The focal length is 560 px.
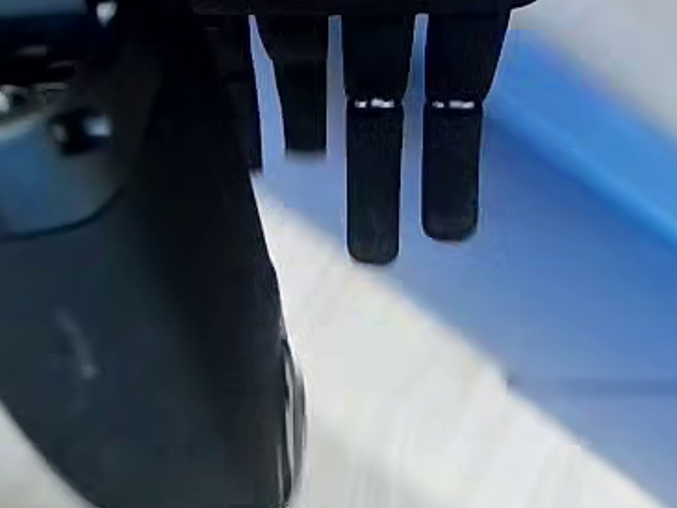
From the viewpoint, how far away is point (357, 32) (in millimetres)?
112

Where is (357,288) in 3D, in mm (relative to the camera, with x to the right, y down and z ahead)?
(12, 20, 354)

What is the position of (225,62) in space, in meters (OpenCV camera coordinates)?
(-0.023, -0.039, 0.110)

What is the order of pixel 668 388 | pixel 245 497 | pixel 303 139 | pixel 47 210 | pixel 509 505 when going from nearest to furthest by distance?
pixel 47 210
pixel 245 497
pixel 303 139
pixel 668 388
pixel 509 505

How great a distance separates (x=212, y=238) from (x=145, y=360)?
0.053ft

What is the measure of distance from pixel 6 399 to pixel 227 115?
4.2cm

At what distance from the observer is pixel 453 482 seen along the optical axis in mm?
348

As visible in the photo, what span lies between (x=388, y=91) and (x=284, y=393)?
0.228 ft

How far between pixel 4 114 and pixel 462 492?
35.2 centimetres

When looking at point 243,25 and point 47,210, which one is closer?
point 47,210

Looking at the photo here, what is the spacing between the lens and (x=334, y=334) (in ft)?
1.137

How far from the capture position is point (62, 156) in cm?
4.9

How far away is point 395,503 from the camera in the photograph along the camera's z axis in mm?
343

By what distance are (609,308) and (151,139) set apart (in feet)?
0.634

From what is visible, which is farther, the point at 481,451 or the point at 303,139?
the point at 481,451

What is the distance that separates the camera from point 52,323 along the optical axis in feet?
0.199

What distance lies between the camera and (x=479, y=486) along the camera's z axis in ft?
1.148

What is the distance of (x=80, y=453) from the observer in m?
0.075

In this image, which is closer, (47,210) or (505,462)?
(47,210)

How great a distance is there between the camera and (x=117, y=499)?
0.268ft

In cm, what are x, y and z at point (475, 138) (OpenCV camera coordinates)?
(3.2, -2.7, 12.8)

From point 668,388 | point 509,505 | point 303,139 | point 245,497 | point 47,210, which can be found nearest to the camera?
point 47,210

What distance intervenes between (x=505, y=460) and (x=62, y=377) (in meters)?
0.336
